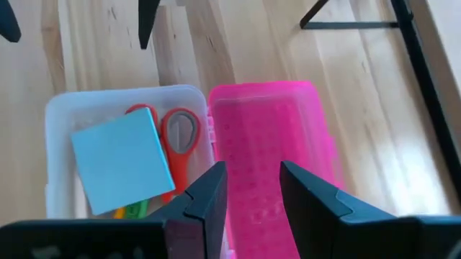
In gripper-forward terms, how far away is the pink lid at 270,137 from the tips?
165 millimeters along the approach axis.
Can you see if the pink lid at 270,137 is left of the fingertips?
No
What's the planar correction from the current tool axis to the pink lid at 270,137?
You'd move 32 millimeters right and 50 millimeters down.
